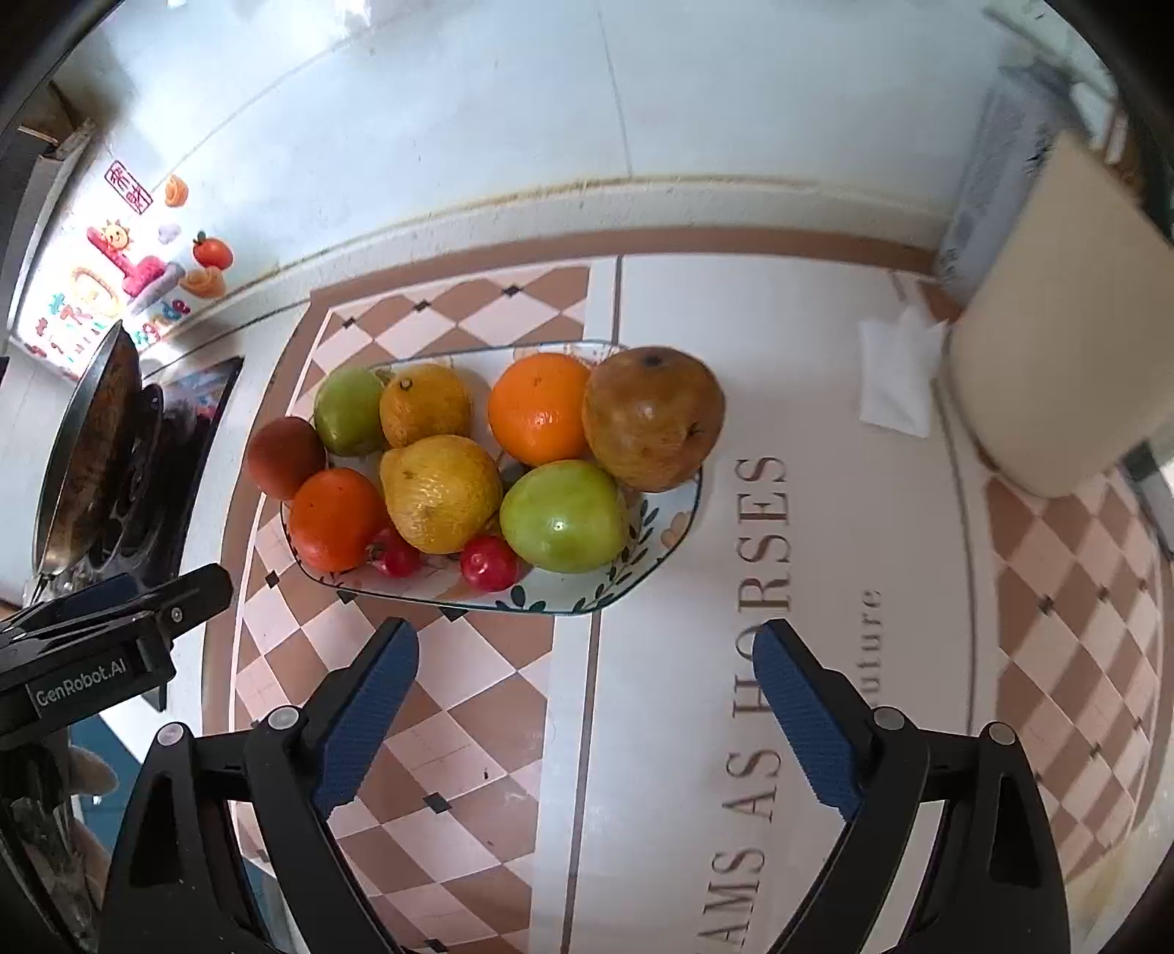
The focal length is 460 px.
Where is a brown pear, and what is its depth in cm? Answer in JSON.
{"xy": [654, 405], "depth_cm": 17.4}
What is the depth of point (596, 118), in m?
0.24
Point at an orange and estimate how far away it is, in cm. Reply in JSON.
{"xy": [336, 511], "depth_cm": 22.6}
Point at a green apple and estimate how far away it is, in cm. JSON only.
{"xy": [564, 518], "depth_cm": 19.8}
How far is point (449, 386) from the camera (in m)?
0.24
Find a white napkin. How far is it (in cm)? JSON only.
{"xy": [902, 352], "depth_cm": 22.6}
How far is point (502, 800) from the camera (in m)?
0.21
